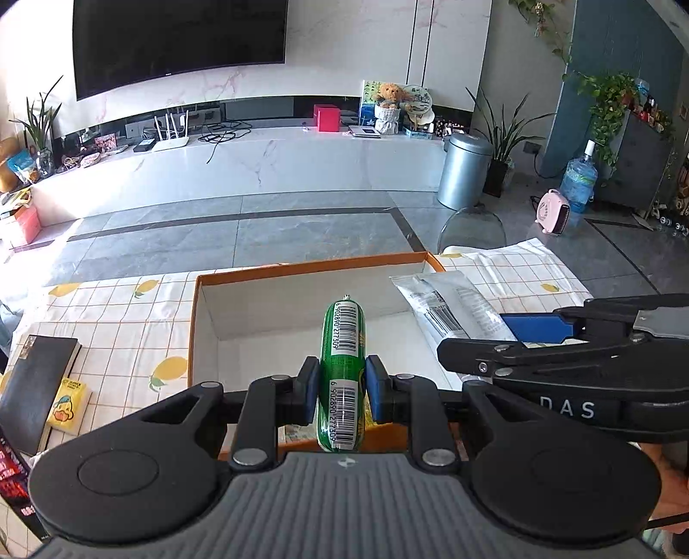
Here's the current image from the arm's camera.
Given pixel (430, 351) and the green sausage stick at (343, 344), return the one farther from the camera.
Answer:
Pixel (430, 351).
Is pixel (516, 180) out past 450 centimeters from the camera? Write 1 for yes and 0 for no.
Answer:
0
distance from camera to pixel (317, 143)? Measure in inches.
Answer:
About 58.8 inches.
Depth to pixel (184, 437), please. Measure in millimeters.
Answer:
About 63 millimeters.
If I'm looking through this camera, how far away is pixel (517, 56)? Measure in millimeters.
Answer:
About 1460 millimeters.
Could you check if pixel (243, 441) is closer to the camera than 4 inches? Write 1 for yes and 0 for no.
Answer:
1
